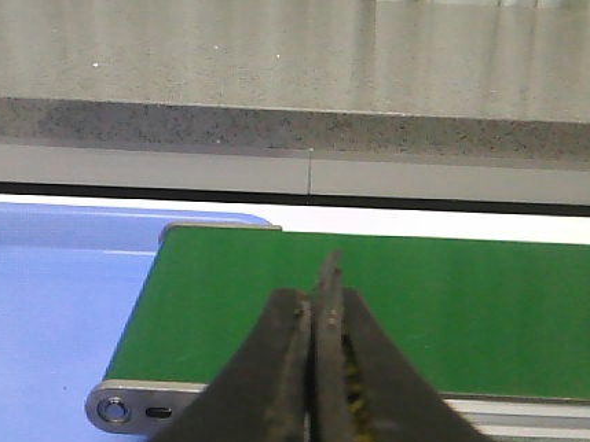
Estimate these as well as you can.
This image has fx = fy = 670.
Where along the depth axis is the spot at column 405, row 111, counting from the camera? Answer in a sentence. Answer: Looking through the camera, the spot at column 405, row 111 is about 59.6 centimetres away.
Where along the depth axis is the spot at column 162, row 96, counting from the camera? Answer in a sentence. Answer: Looking through the camera, the spot at column 162, row 96 is about 60.6 centimetres away.
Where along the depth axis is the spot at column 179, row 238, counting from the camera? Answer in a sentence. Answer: Looking through the camera, the spot at column 179, row 238 is about 43.4 centimetres away.
